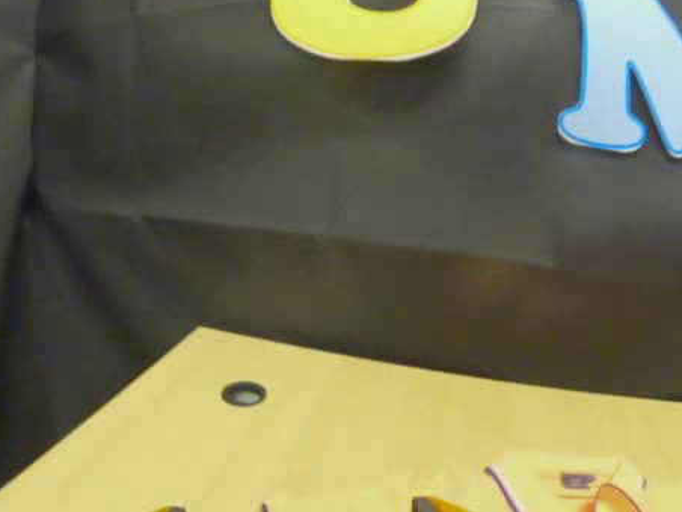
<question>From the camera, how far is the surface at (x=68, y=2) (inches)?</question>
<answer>28.2</answer>
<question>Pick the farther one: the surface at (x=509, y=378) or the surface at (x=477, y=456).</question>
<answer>surface at (x=509, y=378)</answer>
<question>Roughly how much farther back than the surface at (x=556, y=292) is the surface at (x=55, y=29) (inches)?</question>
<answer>4.0</answer>
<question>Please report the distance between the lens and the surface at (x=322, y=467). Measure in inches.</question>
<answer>18.5</answer>
